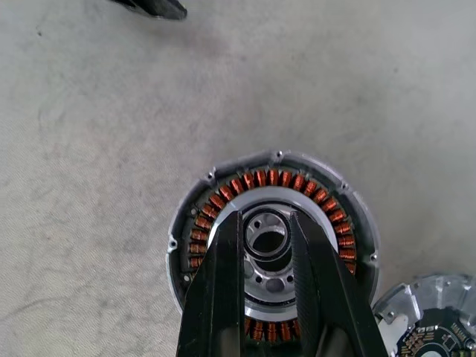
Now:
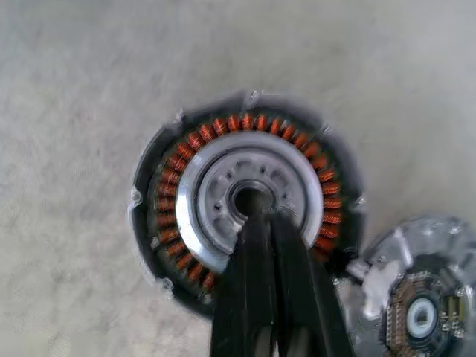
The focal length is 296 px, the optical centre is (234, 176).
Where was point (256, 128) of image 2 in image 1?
[280, 184]
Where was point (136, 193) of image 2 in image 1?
[173, 241]
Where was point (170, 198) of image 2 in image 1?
[202, 244]
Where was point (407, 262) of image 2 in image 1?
[417, 316]
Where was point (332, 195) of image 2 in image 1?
[347, 249]
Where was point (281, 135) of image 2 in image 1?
[303, 191]
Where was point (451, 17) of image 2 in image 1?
out of view
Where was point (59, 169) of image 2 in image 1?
[108, 207]
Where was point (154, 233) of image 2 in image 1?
[186, 271]
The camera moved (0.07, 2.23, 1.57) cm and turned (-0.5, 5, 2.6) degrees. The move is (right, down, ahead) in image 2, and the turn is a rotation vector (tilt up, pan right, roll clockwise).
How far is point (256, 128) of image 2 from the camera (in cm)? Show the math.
In image 1: (280, 184)
Lens distortion: small
With the camera's turn undone = (280, 184) rotated by (0.5, -5, -2.6) degrees = (254, 180)
Shift in y = 180 - 128 = 52 px
Pixels from centre = 180 - 176 = 4 px
Depth = (focal length * move down - pixels from centre * move ahead) / shift = (296 * 2.23 - 4 * 1.57) / 52 = (660.08 - 6.28) / 52 = 653.8 / 52 = 12.6 cm
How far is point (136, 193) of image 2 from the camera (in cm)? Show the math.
In image 1: (173, 241)
Lens distortion: small
With the camera's turn undone = (173, 241) rotated by (0.5, -5, -2.6) degrees = (149, 243)
Shift in y = 243 - 193 = 50 px
Pixels from centre = 243 - 176 = 67 px
Depth = (focal length * move down - pixels from centre * move ahead) / shift = (296 * 2.23 - 67 * 1.57) / 50 = (660.08 - 105.19) / 50 = 554.89 / 50 = 11.1 cm
